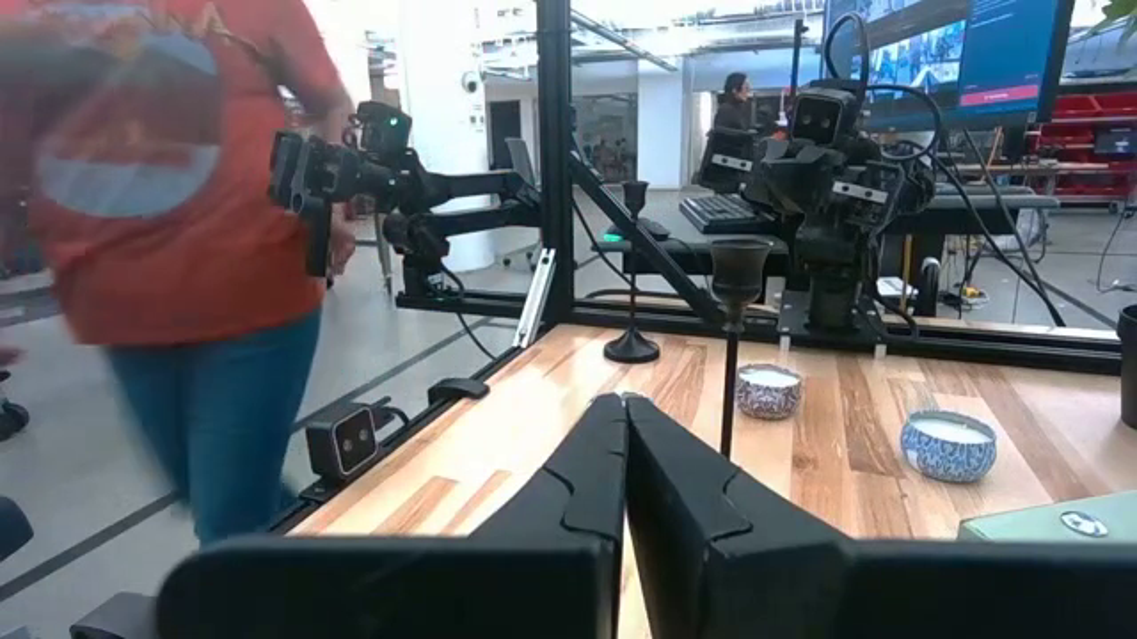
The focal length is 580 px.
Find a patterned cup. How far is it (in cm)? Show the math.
Position in the image: (768, 396)
Endpoints: (766, 419), (771, 366)
Span in the image = √((771 − 766)² + (419 − 366)²) = 53 px
Real span ≈ 5.3 cm
Distance from the camera = focal length × real span ÷ span in the image = 580 × 5.3 ÷ 53 = 58.0 cm
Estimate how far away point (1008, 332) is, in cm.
71.8
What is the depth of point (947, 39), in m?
0.96
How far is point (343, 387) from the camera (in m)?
2.79
